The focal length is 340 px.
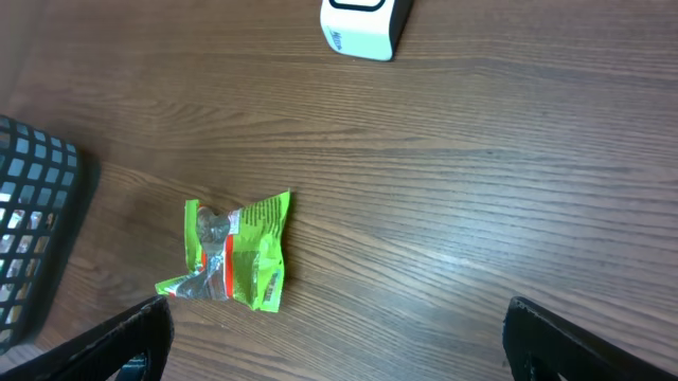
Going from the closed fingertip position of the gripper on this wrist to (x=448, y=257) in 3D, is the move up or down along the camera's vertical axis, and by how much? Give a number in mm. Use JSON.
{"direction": "down", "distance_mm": 36}

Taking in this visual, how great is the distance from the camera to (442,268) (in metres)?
0.353

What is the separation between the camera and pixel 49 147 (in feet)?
1.669

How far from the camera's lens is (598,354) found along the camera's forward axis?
63 millimetres

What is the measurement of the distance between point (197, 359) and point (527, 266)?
40.5 cm

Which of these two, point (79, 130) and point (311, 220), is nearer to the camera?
point (311, 220)

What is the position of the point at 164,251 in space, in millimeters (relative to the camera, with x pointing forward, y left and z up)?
(497, 248, -91)

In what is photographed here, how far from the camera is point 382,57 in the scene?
0.420 metres

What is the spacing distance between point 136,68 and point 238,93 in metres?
0.254

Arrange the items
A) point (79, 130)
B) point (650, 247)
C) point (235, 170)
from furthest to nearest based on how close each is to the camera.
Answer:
point (79, 130), point (235, 170), point (650, 247)

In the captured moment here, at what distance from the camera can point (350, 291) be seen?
15.10 inches

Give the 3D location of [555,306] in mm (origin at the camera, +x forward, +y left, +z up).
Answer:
(310, -200, -107)

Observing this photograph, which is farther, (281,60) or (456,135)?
(281,60)

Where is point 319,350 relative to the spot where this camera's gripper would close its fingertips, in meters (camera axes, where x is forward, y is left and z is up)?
(0.288, 0.018, -0.146)

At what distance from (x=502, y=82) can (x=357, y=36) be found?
170 mm

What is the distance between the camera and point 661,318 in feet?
0.924

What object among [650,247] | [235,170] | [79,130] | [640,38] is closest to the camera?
[650,247]

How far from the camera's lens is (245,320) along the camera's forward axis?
425mm

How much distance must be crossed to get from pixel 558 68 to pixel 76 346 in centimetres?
42.9

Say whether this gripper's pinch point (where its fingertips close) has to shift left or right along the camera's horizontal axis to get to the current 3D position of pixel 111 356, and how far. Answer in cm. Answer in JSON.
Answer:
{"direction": "left", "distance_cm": 4.7}

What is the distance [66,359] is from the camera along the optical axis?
61 mm

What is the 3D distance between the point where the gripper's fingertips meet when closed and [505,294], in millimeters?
290

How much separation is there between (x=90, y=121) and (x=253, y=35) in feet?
1.198

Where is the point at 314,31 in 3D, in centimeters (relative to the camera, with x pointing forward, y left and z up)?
(48.1, 3.1, 22.2)

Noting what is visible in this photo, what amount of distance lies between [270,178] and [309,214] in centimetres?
7.7

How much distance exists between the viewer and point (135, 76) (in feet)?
2.008
